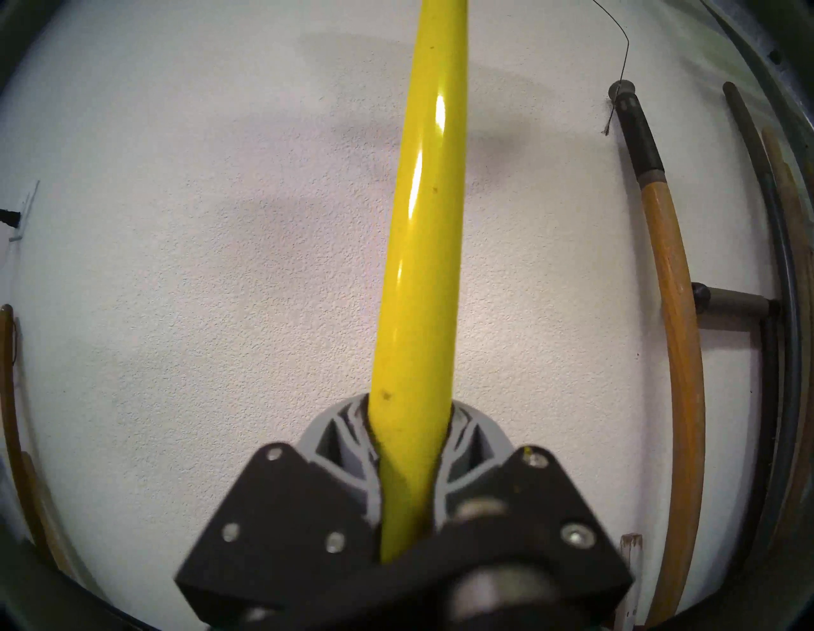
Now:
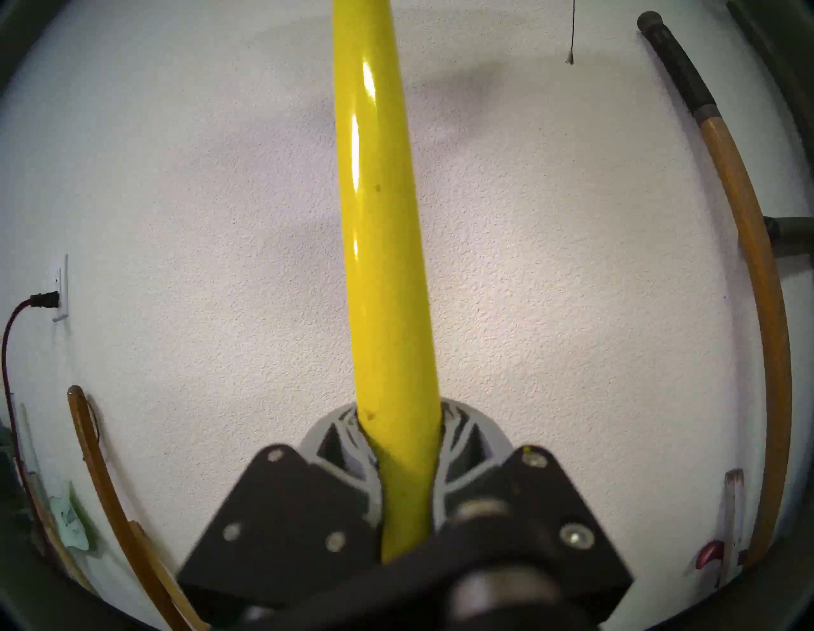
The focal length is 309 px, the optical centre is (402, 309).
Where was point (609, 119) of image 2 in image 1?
[558, 173]
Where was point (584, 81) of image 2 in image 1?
[544, 136]
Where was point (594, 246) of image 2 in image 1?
[516, 281]
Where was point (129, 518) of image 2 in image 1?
[22, 448]
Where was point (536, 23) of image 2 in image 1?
[516, 77]
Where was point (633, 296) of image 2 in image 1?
[545, 335]
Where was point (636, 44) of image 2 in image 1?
[607, 112]
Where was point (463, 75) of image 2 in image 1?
hidden
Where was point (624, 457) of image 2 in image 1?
hidden
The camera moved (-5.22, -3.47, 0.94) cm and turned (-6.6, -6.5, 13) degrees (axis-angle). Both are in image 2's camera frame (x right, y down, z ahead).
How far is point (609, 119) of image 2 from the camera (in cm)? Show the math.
Match in image 1: (558, 173)
Lens distortion: too large to triangulate
Depth ≈ 31.2 cm
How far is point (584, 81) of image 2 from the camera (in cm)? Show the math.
Match in image 1: (544, 136)
Lens distortion: too large to triangulate
Depth ≈ 31.7 cm
